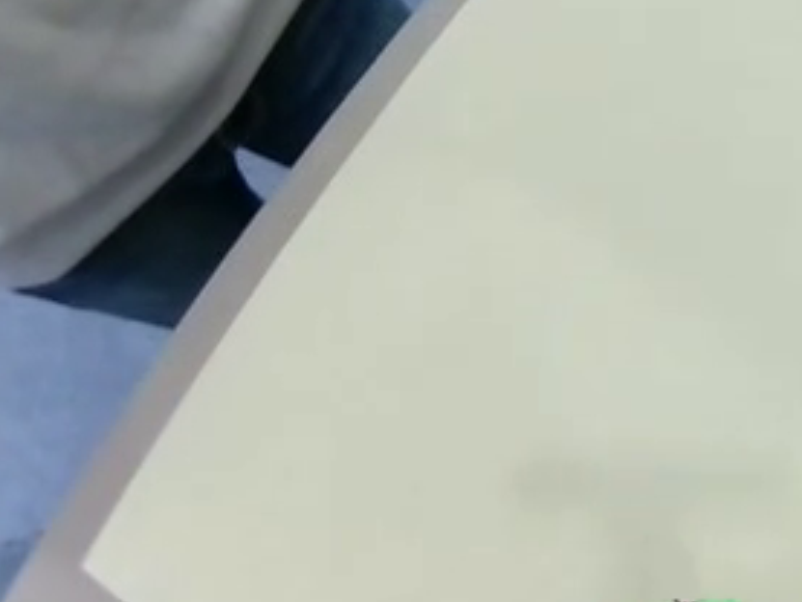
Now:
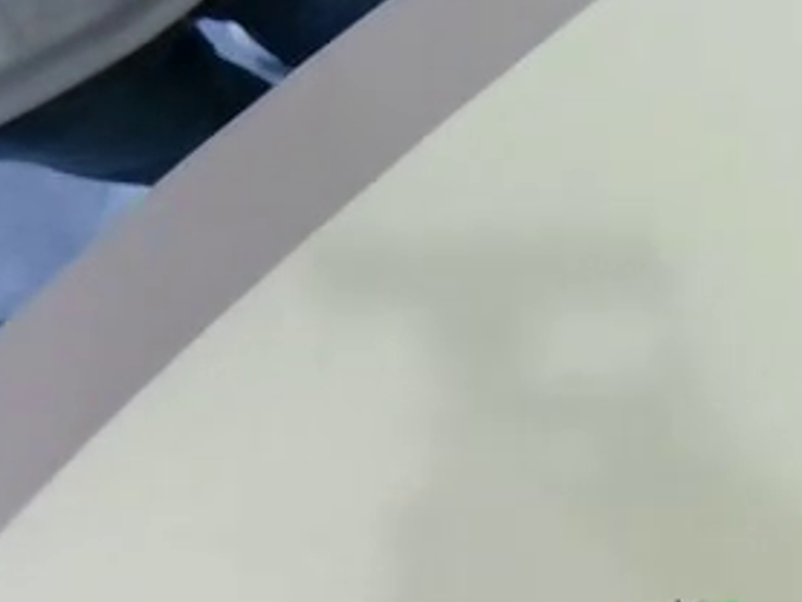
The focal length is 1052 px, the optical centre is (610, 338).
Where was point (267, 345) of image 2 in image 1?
[329, 252]
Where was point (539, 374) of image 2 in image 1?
[523, 213]
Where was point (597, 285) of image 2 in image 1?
[547, 143]
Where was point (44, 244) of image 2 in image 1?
hidden
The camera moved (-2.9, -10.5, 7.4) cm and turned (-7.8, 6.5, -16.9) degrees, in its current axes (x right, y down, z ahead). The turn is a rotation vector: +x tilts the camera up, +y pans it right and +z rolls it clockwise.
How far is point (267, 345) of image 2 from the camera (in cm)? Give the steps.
In image 1: (329, 252)
Lens distortion: too large to triangulate
Depth by eye ≈ 24.0 cm
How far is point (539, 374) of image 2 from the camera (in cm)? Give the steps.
In image 1: (523, 213)
Lens distortion: small
Corrected for the turn = (523, 213) rotated by (7.8, -6.5, 16.9) degrees = (462, 25)
Parallax in y = 25 - 374 = -349 px
Pixels from centre = 25 - 338 = -313 px
Depth = (focal length · move down - pixels from centre · move ahead) / parallax = (1052 · (-10.5) - (-313) · 7.4) / (-349) = (-11046 - (-2316.2)) / (-349) = -8729.8 / (-349) = 25.0 cm
